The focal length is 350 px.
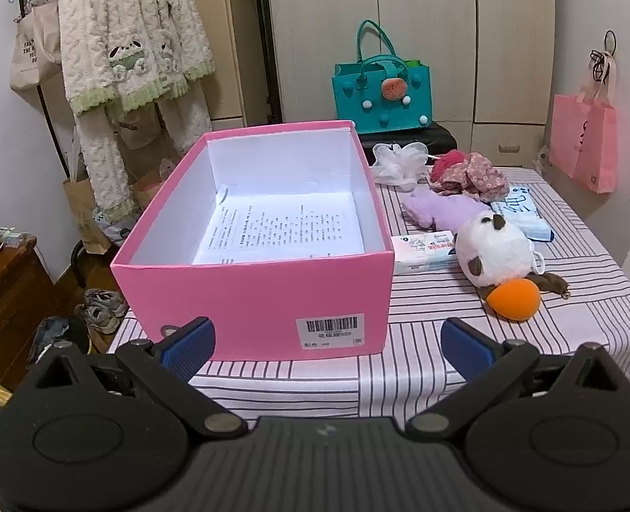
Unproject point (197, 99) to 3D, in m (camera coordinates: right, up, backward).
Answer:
(-0.442, 0.578, -1.181)

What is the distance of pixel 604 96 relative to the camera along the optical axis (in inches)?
28.11

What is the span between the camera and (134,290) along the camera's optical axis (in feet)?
0.790

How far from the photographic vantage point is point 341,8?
930 millimetres

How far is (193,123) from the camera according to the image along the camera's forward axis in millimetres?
1207

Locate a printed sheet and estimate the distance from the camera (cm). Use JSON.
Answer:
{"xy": [282, 229], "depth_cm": 44.2}

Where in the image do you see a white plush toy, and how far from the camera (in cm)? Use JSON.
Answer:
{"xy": [493, 245], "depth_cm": 28.8}

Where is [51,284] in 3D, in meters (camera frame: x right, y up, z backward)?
(-0.822, -0.101, -0.876)

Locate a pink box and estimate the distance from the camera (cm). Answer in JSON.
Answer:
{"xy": [249, 305], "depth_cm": 24.5}

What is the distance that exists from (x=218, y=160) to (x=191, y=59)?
30.51 inches

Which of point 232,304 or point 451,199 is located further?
point 451,199

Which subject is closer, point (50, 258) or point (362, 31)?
point (362, 31)

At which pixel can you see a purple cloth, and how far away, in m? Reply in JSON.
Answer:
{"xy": [443, 210], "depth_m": 0.399}

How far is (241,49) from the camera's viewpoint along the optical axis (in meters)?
1.141

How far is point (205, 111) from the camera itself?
1.230 metres

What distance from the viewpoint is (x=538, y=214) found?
39.6 centimetres

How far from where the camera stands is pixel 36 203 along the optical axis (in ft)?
3.628

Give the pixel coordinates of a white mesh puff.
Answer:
(398, 161)

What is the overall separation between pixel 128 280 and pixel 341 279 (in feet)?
0.506

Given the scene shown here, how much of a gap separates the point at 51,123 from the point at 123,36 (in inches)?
27.08

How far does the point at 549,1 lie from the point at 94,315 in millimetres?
2086

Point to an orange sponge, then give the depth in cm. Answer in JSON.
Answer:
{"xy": [515, 299], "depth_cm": 28.5}

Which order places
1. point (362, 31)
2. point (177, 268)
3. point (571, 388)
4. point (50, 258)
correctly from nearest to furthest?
point (571, 388) < point (177, 268) < point (362, 31) < point (50, 258)
